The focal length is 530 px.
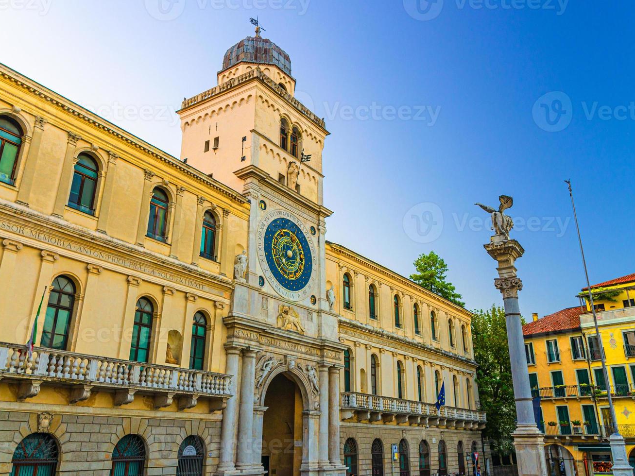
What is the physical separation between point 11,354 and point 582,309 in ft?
145

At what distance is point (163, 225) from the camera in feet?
74.5

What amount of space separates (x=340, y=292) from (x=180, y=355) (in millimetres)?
12965

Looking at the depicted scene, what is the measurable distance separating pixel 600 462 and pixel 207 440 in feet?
106

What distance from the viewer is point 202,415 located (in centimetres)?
2158

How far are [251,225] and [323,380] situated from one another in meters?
9.09

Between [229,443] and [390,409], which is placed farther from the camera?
[390,409]

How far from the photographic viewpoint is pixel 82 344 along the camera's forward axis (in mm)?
18193

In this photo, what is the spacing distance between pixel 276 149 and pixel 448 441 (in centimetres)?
2480

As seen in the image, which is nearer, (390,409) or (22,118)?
(22,118)

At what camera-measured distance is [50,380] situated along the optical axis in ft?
53.1

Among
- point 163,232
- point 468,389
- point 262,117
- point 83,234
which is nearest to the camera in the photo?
point 83,234

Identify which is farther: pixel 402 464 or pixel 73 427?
pixel 402 464

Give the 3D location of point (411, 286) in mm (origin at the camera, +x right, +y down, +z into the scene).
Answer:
(7198, 3724, 40217)

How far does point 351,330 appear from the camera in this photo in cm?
3227

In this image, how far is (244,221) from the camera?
86.3 ft

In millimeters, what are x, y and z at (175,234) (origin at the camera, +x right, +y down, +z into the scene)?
(-6047, -136, 22711)

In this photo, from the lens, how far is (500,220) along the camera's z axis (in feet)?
62.0

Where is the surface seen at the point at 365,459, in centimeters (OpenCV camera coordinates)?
(276, 1267, 3024)

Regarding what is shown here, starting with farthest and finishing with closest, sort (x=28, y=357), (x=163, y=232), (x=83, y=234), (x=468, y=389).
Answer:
(x=468, y=389) > (x=163, y=232) > (x=83, y=234) > (x=28, y=357)

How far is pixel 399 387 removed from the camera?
1422 inches

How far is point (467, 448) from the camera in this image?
41391 mm

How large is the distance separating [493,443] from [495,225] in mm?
36557
